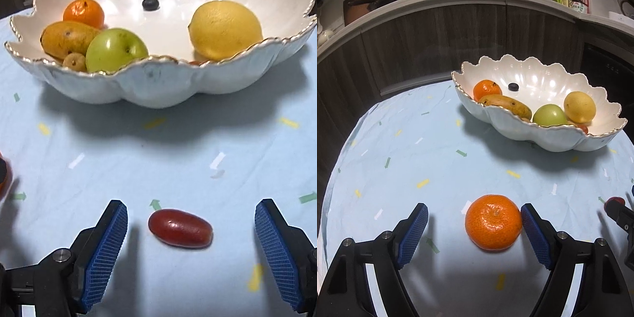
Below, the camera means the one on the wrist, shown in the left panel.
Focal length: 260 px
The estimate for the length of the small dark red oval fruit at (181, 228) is 35 millimeters.
